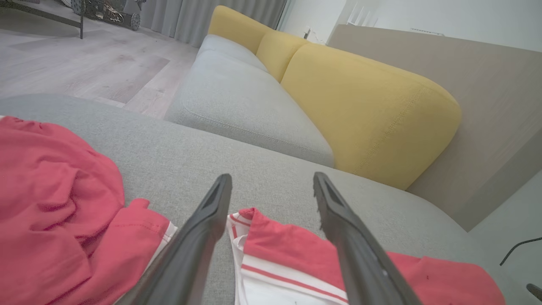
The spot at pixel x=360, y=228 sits 7.1 centimeters from the camera.
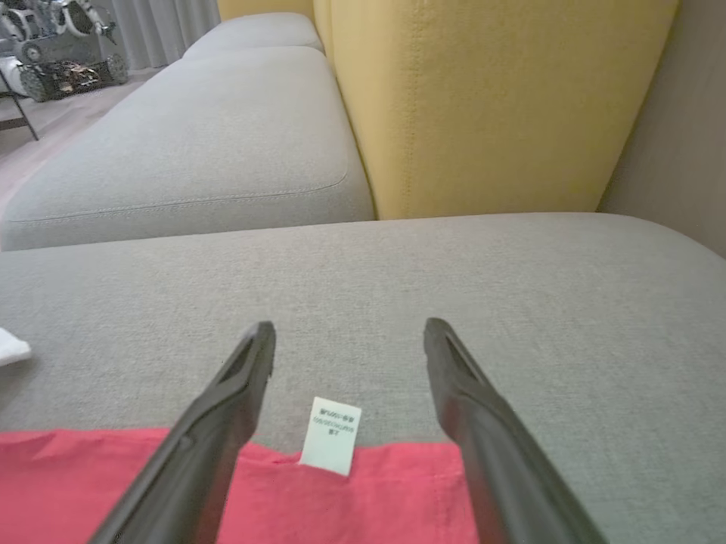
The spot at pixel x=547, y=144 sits 46.6 centimeters from the camera.
